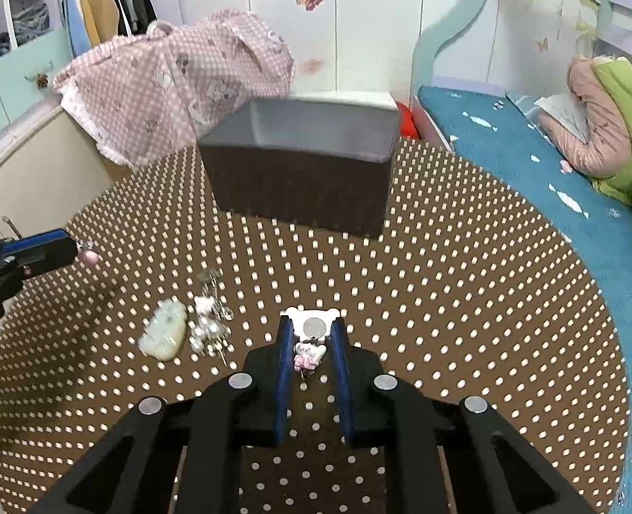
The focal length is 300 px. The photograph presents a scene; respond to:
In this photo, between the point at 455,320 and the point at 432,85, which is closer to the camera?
the point at 455,320

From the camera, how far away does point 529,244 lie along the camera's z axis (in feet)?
0.671

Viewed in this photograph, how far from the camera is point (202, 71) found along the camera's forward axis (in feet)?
2.253

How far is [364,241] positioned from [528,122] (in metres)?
1.412

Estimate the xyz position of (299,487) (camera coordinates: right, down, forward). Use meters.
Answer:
(-0.008, 0.113, 0.112)

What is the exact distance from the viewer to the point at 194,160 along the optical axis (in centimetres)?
31.3

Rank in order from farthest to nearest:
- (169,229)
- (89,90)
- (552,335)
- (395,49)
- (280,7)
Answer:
1. (395,49)
2. (280,7)
3. (89,90)
4. (169,229)
5. (552,335)

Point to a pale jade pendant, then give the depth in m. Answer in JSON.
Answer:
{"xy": [165, 336], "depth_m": 0.164}

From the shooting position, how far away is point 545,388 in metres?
0.128

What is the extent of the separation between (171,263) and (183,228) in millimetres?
38

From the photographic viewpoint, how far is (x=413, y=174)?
10.61 inches

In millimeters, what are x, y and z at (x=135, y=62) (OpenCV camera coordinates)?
(-484, -521, 553)

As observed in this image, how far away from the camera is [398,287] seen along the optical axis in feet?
0.616

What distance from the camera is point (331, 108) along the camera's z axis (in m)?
0.224

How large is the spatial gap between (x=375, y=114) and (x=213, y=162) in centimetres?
13.3

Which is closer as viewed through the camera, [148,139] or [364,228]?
[364,228]

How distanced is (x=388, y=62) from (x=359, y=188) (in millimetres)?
1374

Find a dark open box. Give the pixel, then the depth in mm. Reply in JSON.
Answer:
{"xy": [306, 170], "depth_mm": 188}

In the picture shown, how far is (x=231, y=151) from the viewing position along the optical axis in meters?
0.194

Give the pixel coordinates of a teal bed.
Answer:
[574,209]
